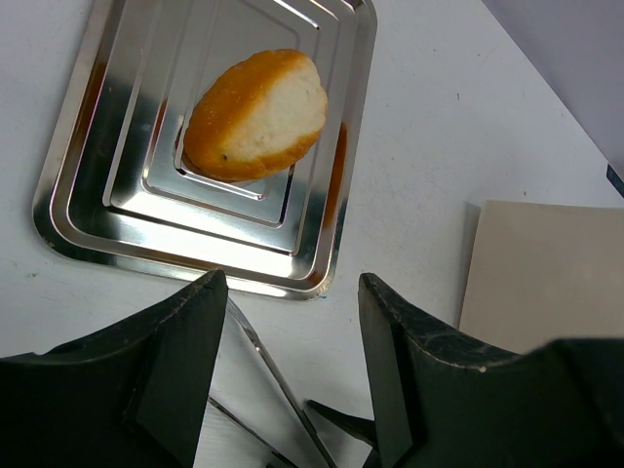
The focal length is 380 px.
Input: Please report the distance between the lens and point column 319, row 224. Answer in a sentence.
Output: Point column 319, row 224 sits about 0.394 m away.
Input: How far is point column 505, row 94 from point column 379, row 125? Answer in a sentence.
Output: It's about 0.284 m.
Input: which one closer to camera, point column 456, row 235 or point column 59, row 213? Answer in a sentence.
Output: It looks like point column 59, row 213 is nearer.
Input: Need depth of point column 425, row 90 from the camera. Answer in a sentence.
Output: Its depth is about 0.490 m.
